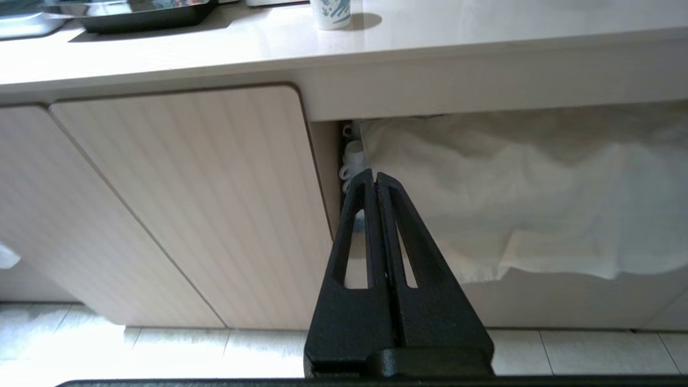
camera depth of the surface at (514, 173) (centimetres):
73.5
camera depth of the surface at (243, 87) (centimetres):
50.9
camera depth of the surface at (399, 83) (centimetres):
49.6
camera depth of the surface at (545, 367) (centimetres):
98.1
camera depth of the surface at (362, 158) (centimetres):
82.9
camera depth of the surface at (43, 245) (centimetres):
85.8
